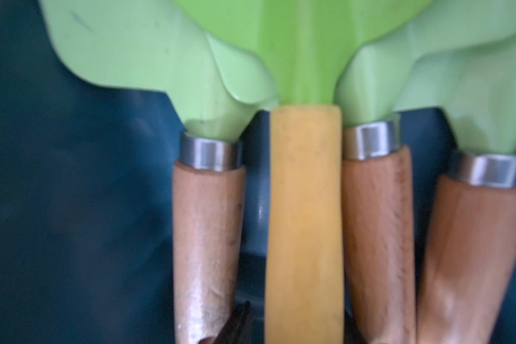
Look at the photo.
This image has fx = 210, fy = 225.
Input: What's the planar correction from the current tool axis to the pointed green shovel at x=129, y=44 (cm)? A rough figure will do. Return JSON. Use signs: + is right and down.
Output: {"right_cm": -4, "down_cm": -9}
